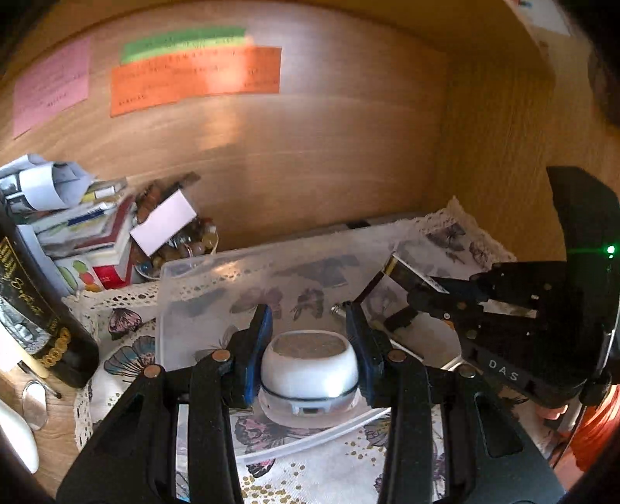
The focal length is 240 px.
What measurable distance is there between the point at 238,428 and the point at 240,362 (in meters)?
0.118

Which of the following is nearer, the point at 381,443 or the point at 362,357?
the point at 362,357

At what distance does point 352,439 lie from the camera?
0.449 ft

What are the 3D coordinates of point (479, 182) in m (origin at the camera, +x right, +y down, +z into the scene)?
(0.288, -0.116, 0.320)

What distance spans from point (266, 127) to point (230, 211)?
120mm

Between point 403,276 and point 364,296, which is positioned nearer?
point 403,276

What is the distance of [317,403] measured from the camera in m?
0.072

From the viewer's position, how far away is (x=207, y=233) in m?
0.252

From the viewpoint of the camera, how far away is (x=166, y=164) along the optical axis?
23.3cm

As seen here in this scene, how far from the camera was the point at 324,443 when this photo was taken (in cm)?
13.4

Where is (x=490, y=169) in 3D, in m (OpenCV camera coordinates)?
(0.296, -0.134, 0.291)

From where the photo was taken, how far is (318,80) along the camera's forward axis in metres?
0.247

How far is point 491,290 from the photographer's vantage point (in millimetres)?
138

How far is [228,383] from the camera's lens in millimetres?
68

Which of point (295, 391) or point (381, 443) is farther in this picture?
point (381, 443)

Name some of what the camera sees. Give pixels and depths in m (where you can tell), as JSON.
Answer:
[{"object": "clear plastic tray", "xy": [202, 279]}, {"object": "butterfly-print cloth", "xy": [128, 349], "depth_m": 0.162}, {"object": "wooden cabinet", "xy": [310, 154], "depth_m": 0.309}]

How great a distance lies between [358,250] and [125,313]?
0.977 feet

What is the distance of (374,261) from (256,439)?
0.821 ft
